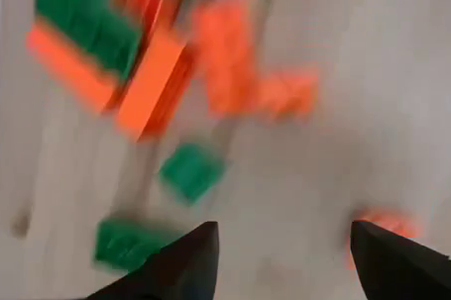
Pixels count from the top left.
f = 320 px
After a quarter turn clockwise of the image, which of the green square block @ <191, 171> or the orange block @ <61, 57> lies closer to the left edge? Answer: the green square block
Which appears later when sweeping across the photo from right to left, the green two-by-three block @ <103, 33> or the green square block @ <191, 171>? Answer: the green two-by-three block
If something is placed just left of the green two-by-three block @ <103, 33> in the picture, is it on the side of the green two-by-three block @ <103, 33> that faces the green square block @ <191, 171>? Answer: no
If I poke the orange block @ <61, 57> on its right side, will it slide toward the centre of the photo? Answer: no
